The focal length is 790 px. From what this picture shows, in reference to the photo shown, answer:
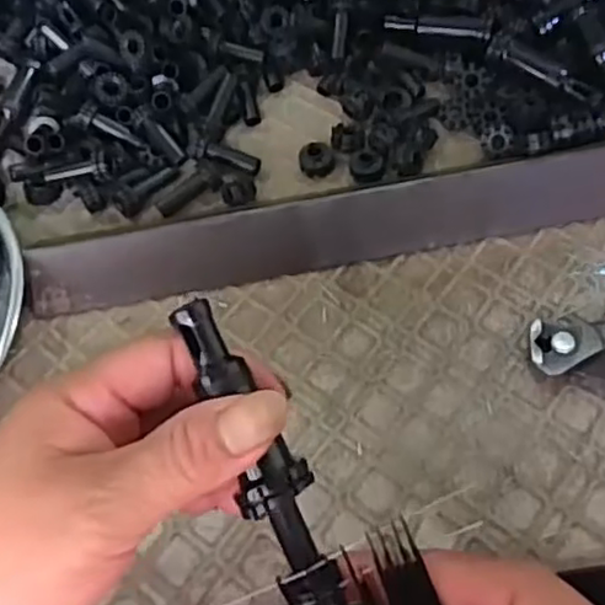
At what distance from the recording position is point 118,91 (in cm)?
44.5

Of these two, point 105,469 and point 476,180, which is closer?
point 105,469

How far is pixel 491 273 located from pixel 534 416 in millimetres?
76

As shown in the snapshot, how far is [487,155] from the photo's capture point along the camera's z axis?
0.425 metres

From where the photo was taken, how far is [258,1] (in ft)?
1.571

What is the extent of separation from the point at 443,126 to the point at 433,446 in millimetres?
186

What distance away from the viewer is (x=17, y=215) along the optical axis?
0.458 meters

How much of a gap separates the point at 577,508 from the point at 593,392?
53 mm

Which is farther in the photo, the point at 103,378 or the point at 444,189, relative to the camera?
the point at 444,189

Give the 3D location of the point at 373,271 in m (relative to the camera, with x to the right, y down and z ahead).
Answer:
(0.037, -0.017, 0.401)

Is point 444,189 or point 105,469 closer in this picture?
point 105,469

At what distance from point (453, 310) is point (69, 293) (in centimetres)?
19.4

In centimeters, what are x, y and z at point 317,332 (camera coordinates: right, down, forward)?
(0.8, 1.3, 38.9)

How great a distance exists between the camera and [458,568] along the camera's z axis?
0.278 metres

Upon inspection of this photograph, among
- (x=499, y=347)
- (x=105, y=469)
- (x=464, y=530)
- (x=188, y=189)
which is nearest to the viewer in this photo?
(x=105, y=469)

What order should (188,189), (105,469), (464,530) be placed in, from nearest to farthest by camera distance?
(105,469)
(464,530)
(188,189)

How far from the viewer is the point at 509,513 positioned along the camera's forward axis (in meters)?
0.335

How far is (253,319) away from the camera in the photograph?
1.303 feet

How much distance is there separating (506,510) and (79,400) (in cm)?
18.6

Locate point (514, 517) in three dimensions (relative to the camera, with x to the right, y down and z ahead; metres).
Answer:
(0.088, 0.087, 0.334)

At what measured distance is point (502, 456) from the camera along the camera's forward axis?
1.136 feet

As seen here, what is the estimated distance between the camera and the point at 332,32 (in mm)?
459

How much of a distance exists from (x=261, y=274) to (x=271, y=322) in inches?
1.13
